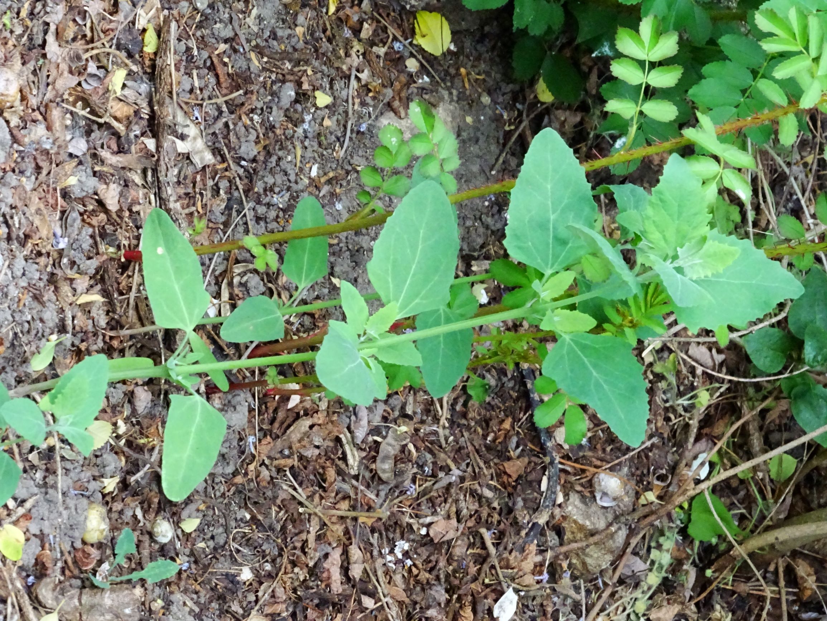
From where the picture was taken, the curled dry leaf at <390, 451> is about 650 millimeters away.
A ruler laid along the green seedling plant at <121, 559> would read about 49 millimeters.
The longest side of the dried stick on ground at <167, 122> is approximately 128 millimeters.
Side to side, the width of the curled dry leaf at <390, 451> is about 12 millimeters.
